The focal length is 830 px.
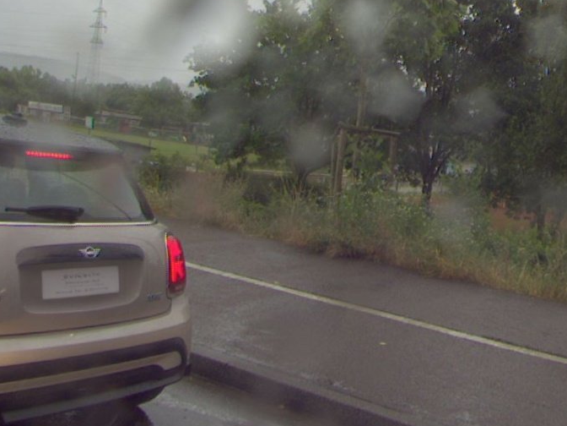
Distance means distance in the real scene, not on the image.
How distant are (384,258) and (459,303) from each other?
77.6 inches

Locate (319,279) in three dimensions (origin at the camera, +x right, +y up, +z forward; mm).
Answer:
(366, -613, 8167)

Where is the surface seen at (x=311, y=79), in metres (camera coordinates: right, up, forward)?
(1.51, 6.52, 42.17)

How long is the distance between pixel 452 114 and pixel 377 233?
3373cm

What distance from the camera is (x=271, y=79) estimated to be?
165 feet

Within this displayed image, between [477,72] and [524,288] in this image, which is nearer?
[524,288]

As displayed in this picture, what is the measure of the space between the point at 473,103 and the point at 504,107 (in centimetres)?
151

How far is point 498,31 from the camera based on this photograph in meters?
38.2

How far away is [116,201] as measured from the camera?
435 cm

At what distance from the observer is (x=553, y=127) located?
1352 inches

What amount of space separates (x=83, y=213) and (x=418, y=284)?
17.0 ft

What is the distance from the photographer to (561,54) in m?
30.8

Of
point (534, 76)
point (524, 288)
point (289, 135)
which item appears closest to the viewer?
point (524, 288)

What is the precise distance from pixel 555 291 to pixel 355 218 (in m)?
2.70

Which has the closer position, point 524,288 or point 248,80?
point 524,288

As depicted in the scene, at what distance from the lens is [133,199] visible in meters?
4.11

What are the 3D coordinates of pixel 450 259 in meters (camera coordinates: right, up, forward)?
(1.84, -0.49, 9.05)

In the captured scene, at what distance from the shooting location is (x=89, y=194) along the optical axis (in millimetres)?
4089

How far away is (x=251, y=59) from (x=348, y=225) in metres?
34.5

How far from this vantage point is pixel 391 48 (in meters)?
11.8

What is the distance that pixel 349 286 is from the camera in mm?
8263

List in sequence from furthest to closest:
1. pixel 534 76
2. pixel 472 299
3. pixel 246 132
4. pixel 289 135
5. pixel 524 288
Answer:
pixel 289 135, pixel 246 132, pixel 534 76, pixel 524 288, pixel 472 299
